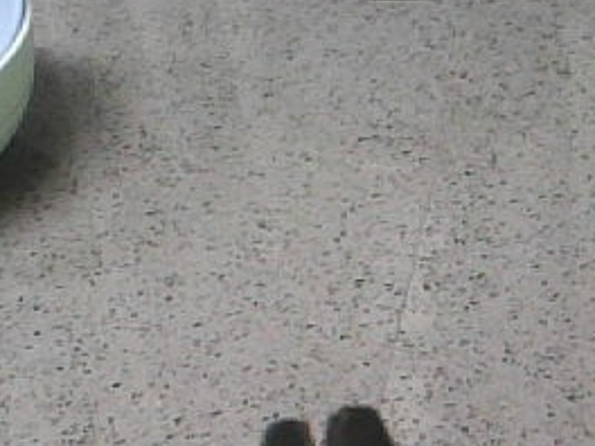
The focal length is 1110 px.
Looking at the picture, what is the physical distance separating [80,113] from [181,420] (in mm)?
170

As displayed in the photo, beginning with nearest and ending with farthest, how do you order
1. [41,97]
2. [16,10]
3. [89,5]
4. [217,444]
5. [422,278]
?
[217,444]
[422,278]
[16,10]
[41,97]
[89,5]

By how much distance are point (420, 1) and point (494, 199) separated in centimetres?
14.2

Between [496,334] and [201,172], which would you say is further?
[201,172]

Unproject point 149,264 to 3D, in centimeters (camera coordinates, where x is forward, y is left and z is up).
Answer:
(37.8, 5.0, -1.4)

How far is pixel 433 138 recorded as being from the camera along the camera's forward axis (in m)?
0.416

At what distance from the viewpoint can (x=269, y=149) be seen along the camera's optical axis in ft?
1.381

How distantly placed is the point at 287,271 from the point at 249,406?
0.187 ft

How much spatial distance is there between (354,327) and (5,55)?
0.152 m

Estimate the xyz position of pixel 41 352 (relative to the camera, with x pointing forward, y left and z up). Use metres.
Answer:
(0.352, 0.080, -0.041)

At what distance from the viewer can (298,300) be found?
0.358 m

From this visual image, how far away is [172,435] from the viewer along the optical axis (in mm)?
322

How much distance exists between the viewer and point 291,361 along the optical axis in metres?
0.338

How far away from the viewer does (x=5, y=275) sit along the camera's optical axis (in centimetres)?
38.1

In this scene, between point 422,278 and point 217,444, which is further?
point 422,278

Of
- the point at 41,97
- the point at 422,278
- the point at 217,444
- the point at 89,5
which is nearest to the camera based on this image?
the point at 217,444

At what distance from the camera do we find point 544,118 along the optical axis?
1.378ft

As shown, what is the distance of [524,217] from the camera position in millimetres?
379

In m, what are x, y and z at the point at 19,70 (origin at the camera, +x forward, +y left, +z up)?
(0.392, 0.098, 0.054)

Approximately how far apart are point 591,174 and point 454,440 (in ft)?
0.419

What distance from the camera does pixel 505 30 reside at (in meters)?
0.469

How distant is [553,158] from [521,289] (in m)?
0.069

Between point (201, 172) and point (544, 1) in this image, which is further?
point (544, 1)
